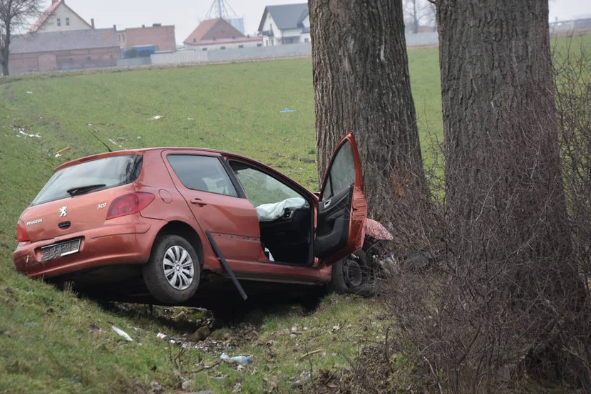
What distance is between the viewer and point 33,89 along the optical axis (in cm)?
4294

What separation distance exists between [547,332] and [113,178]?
4132mm

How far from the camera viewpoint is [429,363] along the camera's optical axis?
18.9ft

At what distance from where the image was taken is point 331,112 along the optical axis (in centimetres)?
1050

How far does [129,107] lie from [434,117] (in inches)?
515

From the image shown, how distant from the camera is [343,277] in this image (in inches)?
359

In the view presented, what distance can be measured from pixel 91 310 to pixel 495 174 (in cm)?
387

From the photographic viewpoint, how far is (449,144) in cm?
729

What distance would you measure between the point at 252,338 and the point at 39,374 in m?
3.19

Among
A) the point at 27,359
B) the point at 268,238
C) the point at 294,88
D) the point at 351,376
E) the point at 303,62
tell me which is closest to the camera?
the point at 27,359

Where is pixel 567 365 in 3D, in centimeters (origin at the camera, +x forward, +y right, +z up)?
(600, 202, -125)

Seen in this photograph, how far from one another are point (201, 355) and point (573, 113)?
12.3 feet

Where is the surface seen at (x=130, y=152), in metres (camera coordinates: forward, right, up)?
(7.84, -1.60, 0.43)

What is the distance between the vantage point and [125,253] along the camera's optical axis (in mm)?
7164

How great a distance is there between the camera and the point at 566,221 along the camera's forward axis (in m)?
5.56

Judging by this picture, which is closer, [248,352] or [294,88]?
[248,352]

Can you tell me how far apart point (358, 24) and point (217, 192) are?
135 inches

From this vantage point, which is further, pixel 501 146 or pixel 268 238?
pixel 268 238

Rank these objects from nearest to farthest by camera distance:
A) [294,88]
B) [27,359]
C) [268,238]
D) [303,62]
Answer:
[27,359], [268,238], [294,88], [303,62]

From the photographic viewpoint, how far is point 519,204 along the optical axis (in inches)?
222

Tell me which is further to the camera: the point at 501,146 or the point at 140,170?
the point at 140,170

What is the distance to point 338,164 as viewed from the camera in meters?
8.77

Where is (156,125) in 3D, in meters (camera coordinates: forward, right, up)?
(28.70, -4.93, 2.56)
